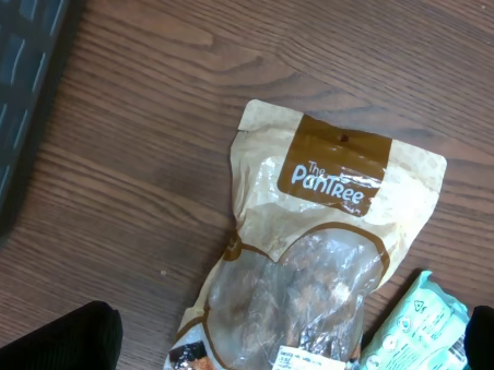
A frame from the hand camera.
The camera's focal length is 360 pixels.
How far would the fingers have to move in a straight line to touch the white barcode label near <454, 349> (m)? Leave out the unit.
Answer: 0.234
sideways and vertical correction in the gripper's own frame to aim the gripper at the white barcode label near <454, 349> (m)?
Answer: right by 0.128, down by 0.153
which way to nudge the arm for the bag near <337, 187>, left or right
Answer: right
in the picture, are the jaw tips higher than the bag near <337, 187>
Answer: no
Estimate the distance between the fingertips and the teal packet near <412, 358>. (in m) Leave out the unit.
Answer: 0.218
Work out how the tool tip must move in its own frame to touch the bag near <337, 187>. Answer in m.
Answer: right by 0.035, down by 0.032, forward by 0.158
